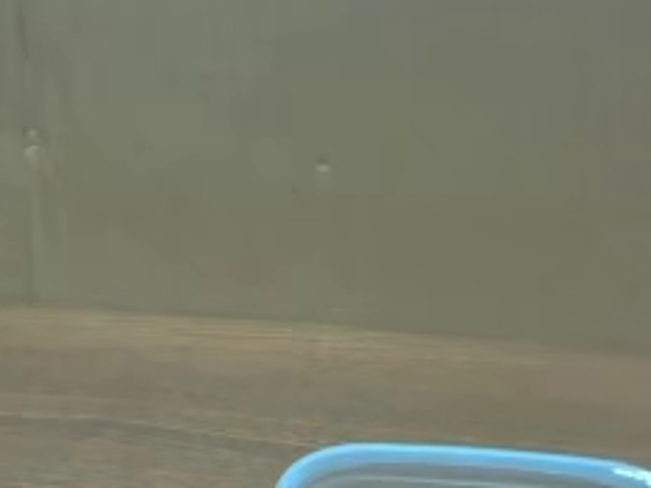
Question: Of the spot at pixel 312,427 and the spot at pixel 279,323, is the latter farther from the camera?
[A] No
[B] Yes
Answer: B

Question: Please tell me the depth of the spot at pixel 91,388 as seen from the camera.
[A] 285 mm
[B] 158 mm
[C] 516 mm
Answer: C

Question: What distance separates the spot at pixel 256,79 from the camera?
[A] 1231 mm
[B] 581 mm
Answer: B

